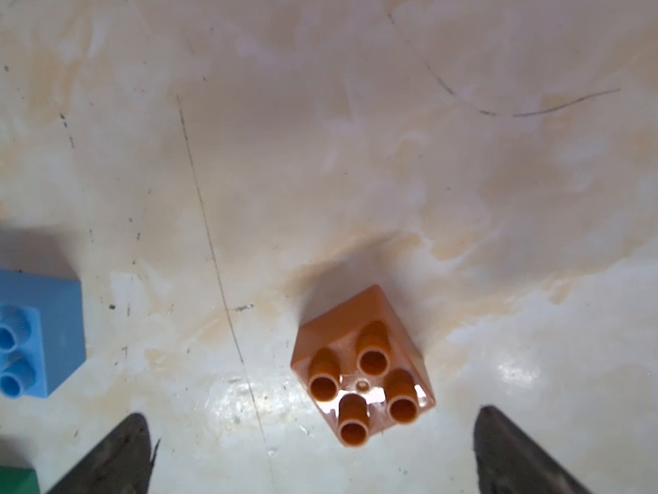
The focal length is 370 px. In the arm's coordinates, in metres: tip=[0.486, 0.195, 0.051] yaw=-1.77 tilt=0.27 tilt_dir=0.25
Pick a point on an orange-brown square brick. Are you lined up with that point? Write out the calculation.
Orange-brown square brick: at (361, 365)
Spot straight below the gripper: (318, 397)
Offset right in the picture ≈ 0.012 m
Offset up in the picture ≈ 0.012 m
Picture right, in the arm's axes = (cos(yaw), sin(yaw)) = (cos(-1.77), sin(-1.77)) = (-0.198, -0.980)
Picture up, in the arm's axes = (-sin(yaw), cos(yaw)) = (0.980, -0.198)
Move = offset right · picture right + offset up · picture up = 0.012 · (-0.198, -0.980) + 0.012 · (0.980, -0.198) = (0.009, -0.014) m
Target = tip + move = (0.486, 0.195) + (0.009, -0.014) = (0.495, 0.181) m
Distance to move = √(0.009² + (-0.014)²) = 0.017 m
Lined up (within 0.02 m)? 0.017 < 0.02, so yes
